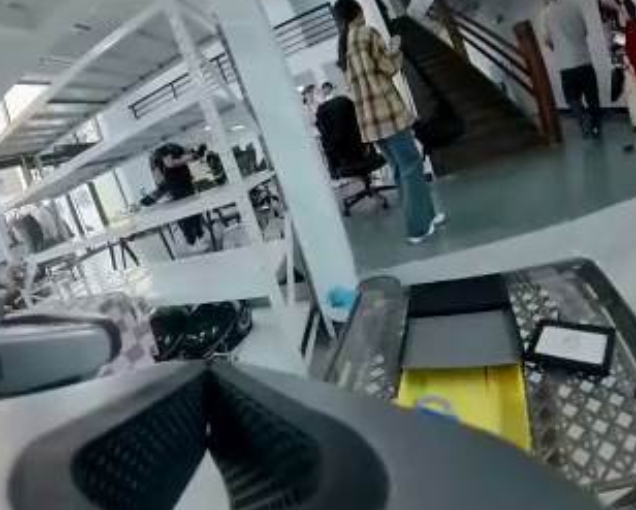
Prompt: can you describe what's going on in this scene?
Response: it's a tilted view of a big indoor workspace with white metal shelving on the left and a staircase at the back. a few people are standing or walking around. up close there's part of a dark gripper and a dark crate with a few items in it.

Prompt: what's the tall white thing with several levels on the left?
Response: a metal shelving rack

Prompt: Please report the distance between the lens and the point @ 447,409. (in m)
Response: roughly 0.50m

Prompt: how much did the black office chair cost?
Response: can't tell from a photo

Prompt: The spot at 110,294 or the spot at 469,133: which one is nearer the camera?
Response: the spot at 110,294

